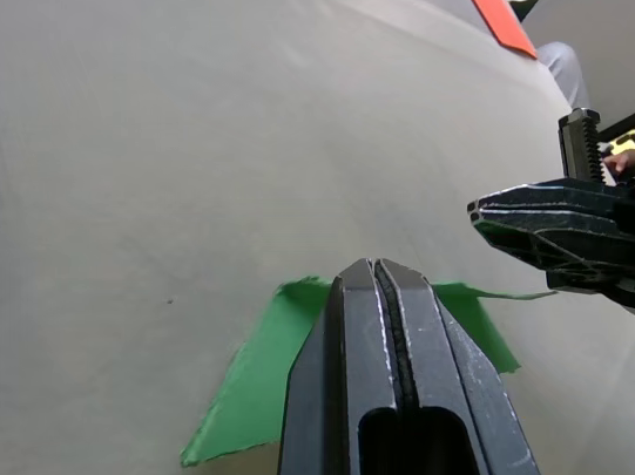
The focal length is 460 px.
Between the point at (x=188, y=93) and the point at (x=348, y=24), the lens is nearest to the point at (x=188, y=93).
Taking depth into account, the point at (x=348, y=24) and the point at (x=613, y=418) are 27 centimeters apart.
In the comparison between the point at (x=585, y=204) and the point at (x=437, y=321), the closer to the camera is the point at (x=437, y=321).
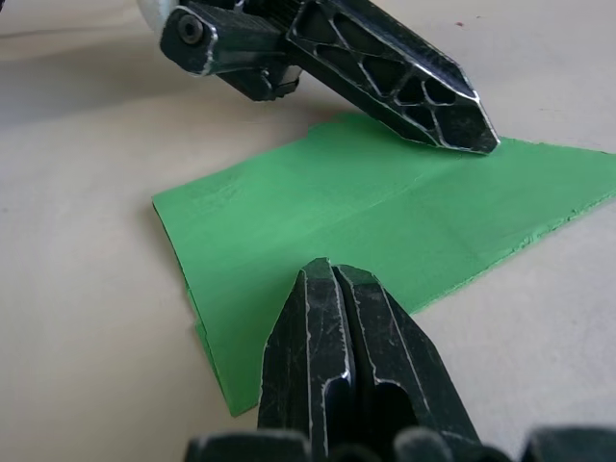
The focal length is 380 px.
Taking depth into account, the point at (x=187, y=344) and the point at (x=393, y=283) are 6 centimeters apart.
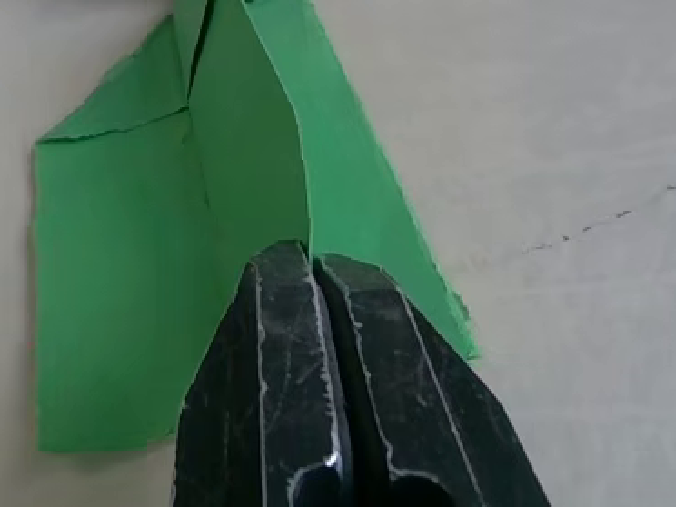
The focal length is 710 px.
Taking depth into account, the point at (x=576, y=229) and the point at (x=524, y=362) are 3 centimeters apart.
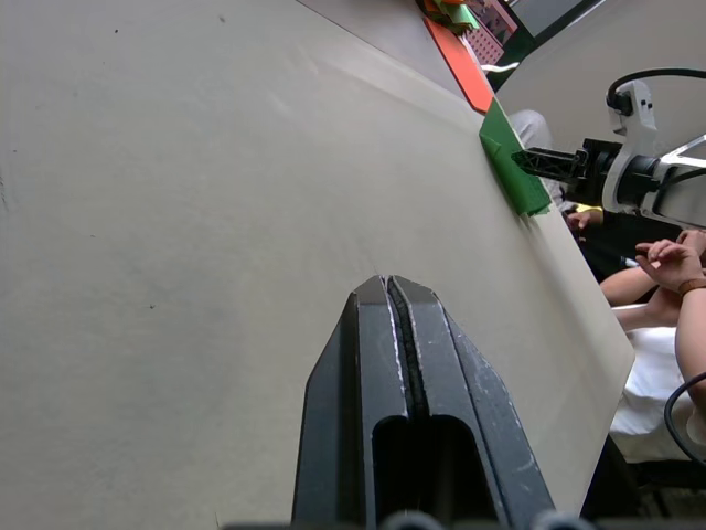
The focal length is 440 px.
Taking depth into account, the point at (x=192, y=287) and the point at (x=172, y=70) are 10 centimeters apart.
